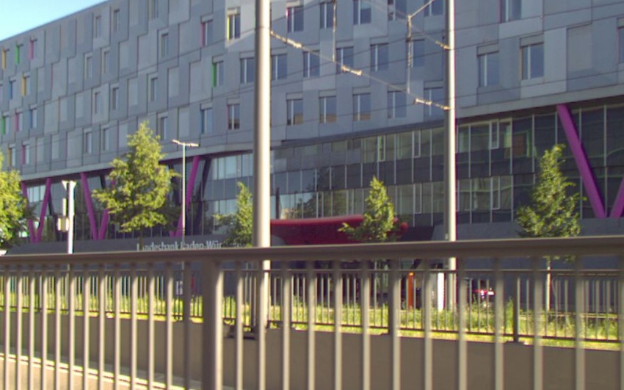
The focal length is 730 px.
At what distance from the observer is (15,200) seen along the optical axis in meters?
63.5

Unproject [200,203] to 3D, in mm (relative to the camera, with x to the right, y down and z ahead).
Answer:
(-9831, 700, 63915)

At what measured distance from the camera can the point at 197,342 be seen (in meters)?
13.5

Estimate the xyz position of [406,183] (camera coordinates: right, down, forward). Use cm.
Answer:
(639, -70, 5279)

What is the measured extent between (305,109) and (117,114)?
20270 mm

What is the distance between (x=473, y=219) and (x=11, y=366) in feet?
129

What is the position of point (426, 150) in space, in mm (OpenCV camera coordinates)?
(8503, -3220, 57920)

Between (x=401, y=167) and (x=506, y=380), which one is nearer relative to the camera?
(x=506, y=380)

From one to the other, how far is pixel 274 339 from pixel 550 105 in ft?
125

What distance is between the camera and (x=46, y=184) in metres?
75.3

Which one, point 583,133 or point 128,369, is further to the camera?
point 583,133

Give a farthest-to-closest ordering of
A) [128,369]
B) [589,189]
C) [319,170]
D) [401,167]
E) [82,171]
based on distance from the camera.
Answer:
[82,171]
[319,170]
[401,167]
[589,189]
[128,369]

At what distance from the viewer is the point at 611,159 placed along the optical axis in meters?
45.6

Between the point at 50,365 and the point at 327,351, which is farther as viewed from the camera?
the point at 50,365

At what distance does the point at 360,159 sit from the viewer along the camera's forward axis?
54.9 metres

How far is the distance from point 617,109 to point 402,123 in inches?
642

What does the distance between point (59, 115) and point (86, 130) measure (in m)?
4.90

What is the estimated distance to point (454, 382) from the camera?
1078 cm

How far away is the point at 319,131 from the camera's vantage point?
5944cm

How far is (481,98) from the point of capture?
49.2 m

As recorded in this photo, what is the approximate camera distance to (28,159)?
253ft

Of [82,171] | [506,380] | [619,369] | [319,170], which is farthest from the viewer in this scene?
[82,171]

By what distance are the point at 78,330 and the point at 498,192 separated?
37864 millimetres
